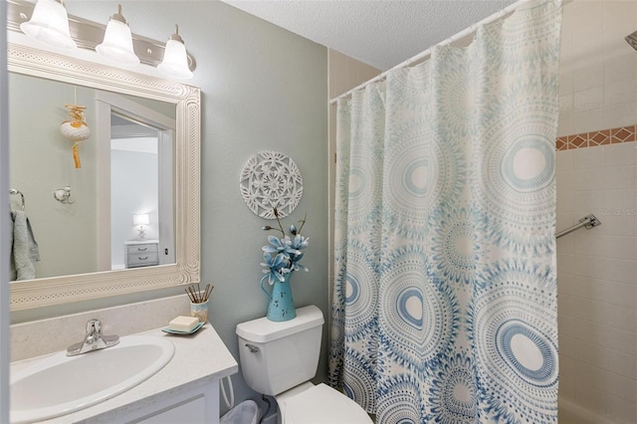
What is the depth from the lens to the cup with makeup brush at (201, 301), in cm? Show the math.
Edge pixels: (205, 285), (205, 323)
True size across the line of sight ≈ 17.2 cm
Apparent size = 323 − 285 = 38 px
Focal length ≈ 280 px
Distance from the camera = focal length × true size / apparent size = 280 × 17.2 / 38 = 126.7 cm
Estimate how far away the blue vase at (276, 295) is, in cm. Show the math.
Edge pixels: (269, 275), (274, 322)
True size across the line of sight ≈ 24.3 cm
Apparent size = √((274 − 269)² + (322 − 275)²) = 47 px
Distance from the camera = focal length × true size / apparent size = 280 × 24.3 / 47 = 144.8 cm
